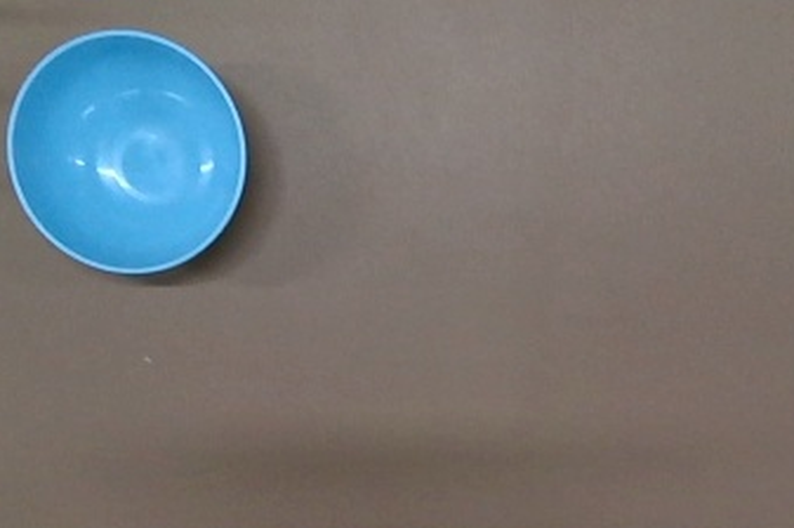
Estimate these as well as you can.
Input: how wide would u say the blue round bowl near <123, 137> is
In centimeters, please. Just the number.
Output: 13.6
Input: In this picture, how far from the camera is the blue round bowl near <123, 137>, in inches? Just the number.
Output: 21.8
